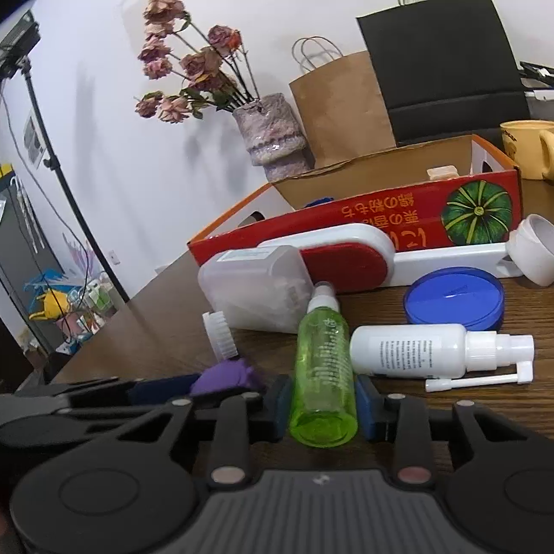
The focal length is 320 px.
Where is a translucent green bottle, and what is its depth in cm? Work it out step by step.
Location: (322, 366)
Opposite edges: (294, 366), (352, 366)
Apparent size = 352 − 294 = 58 px
Physical size ≈ 2.7 cm
Distance = focal length × physical size / apparent size = 320 × 2.7 / 58 = 14.9 cm
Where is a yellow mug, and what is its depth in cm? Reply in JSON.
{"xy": [533, 146], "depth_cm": 31.3}
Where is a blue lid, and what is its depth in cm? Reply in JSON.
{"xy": [454, 298], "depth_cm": 18.8}
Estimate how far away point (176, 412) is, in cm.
8.1
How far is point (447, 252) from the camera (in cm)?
21.3
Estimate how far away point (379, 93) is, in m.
0.499
